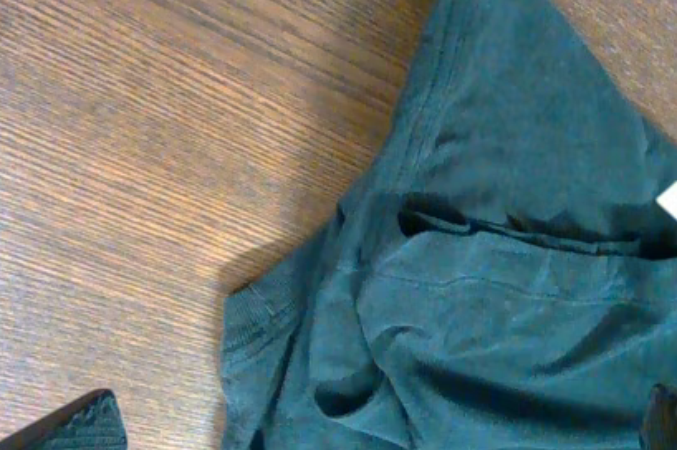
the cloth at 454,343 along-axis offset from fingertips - 12.0cm
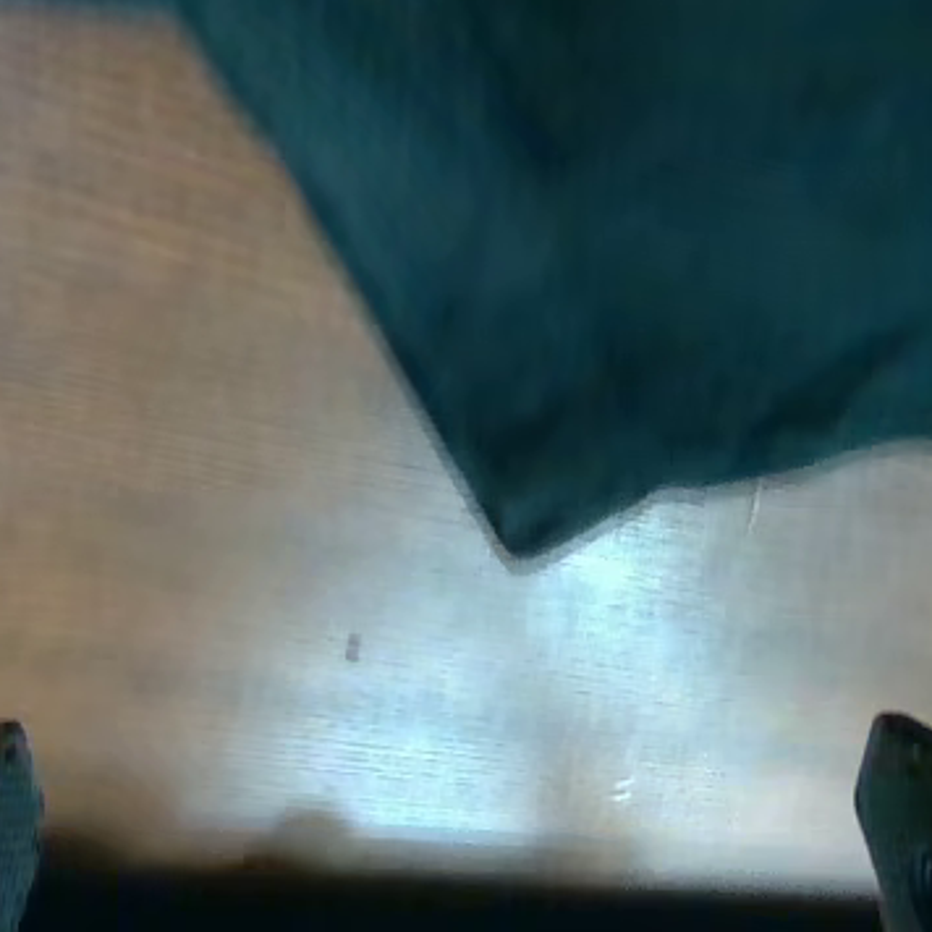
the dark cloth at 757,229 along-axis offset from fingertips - 5.2cm
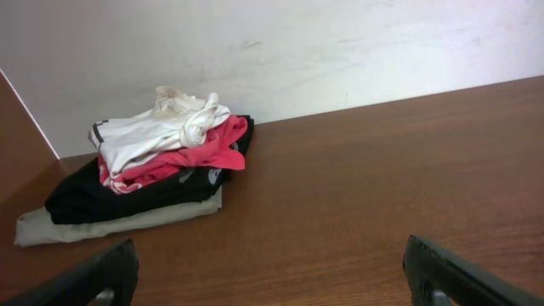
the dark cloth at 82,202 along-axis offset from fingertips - 23.9cm
